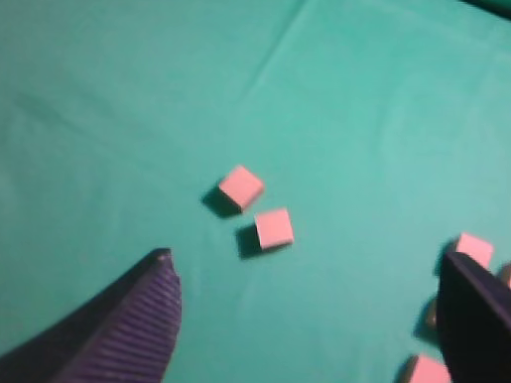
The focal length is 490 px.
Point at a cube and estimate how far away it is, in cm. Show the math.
Pixel: (241, 186)
Edge pixels: (229, 174), (254, 199)
Span in pixels = sqrt((254 - 229)^2 + (199 - 174)^2) = 35 px
Physical span: about 3.4 cm
Depth = focal length * physical span / span in pixels = 490 * 3.4 / 35 = 47.6 cm
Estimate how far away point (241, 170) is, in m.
0.457
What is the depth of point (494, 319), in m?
0.088
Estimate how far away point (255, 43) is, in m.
0.548
